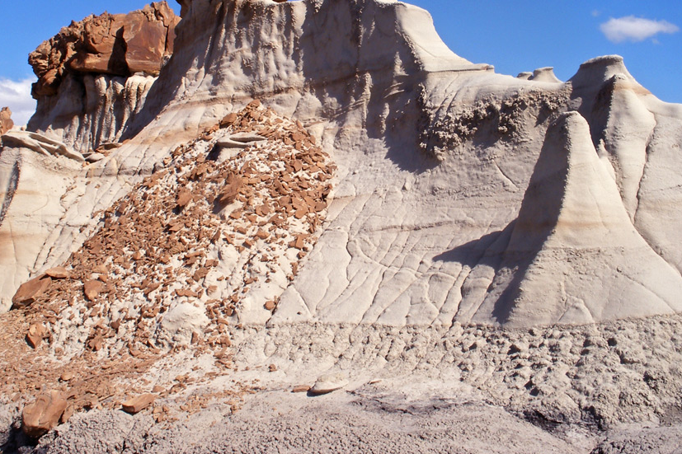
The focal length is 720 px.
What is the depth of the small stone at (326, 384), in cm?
623.8
